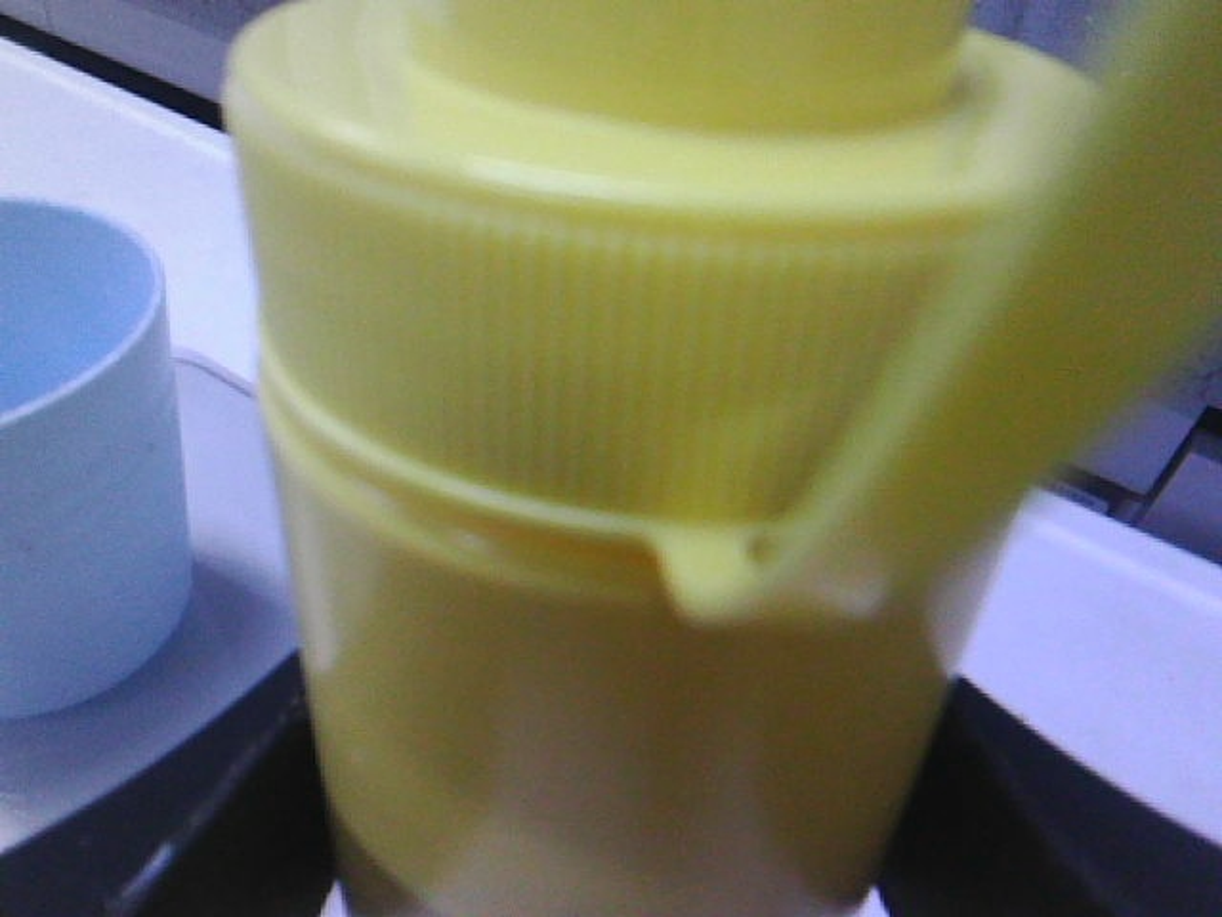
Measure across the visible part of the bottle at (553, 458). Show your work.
Real size ≈ 5.8 cm
Opposite edges: (275, 458), (1070, 458)
Size in the image = 1070 − 275 = 795 px
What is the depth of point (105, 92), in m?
0.486
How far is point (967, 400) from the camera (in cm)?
6.4
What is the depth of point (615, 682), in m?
0.060
